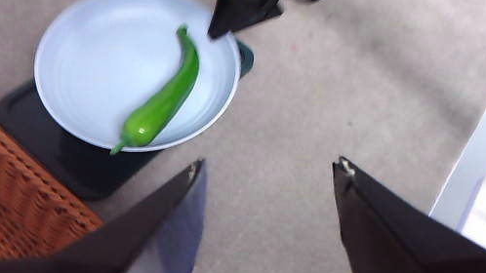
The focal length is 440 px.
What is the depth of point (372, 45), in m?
0.63
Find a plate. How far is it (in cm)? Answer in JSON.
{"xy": [109, 51], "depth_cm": 50.5}
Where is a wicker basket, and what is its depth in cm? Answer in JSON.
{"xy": [14, 212], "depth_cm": 40.0}
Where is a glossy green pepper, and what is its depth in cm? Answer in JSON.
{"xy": [148, 119], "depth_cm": 43.4}
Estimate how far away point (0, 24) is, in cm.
54.0
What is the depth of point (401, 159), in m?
0.53
